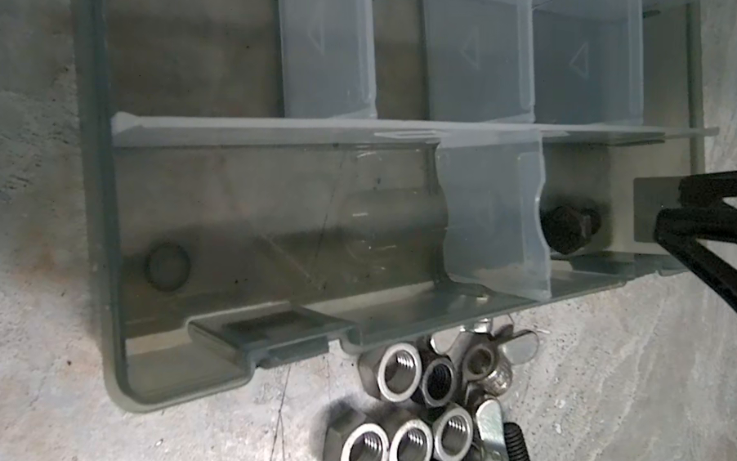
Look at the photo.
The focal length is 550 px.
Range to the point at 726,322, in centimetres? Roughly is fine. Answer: 43 cm.
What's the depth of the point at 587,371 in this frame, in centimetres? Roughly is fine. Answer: 33 cm.
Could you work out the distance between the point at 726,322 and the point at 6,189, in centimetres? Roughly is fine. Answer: 47 cm.
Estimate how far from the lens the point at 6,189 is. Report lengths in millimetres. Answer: 155 mm.
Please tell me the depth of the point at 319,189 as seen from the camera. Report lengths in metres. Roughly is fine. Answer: 0.22 m.
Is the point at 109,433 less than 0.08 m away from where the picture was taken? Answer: No.
